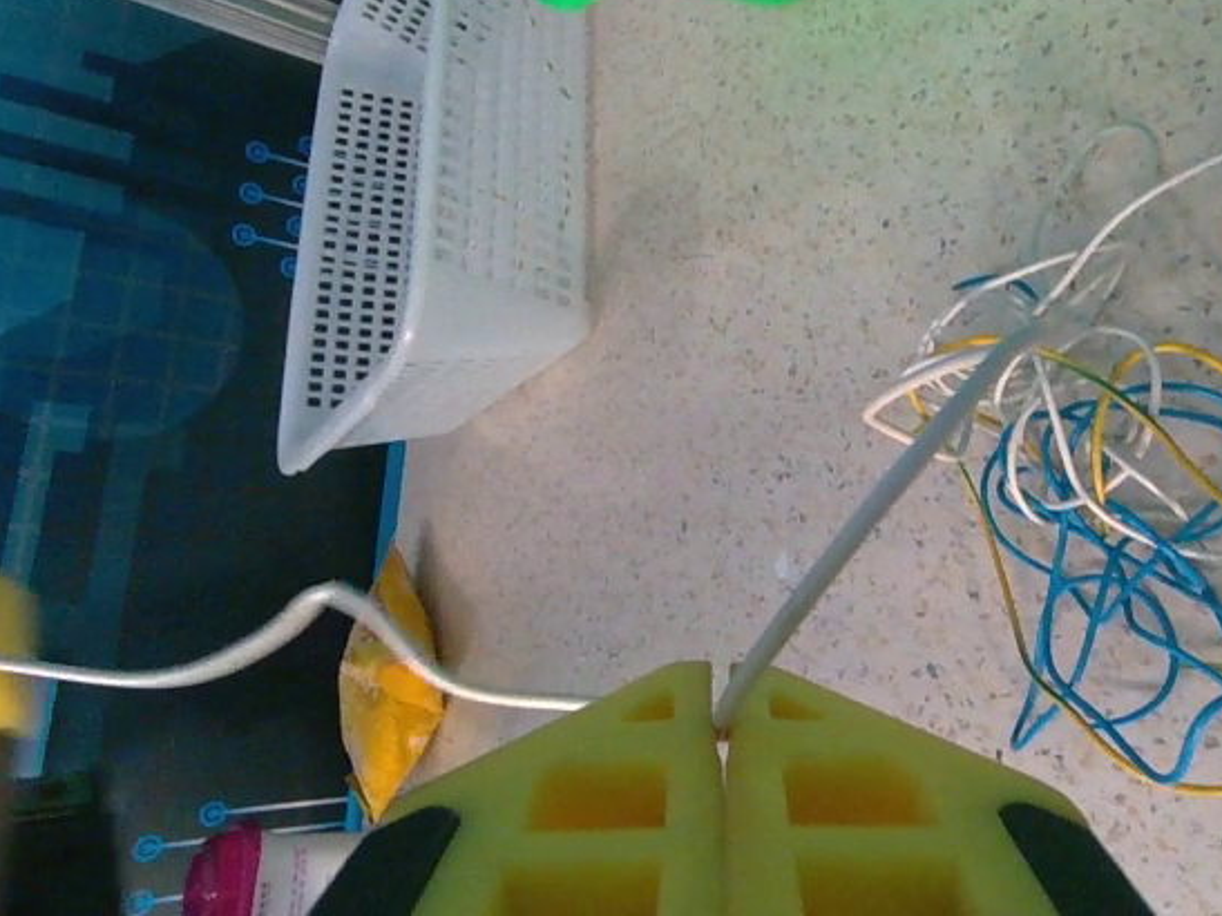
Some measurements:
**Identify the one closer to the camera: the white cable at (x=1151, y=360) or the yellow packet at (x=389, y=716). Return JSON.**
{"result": "white cable"}

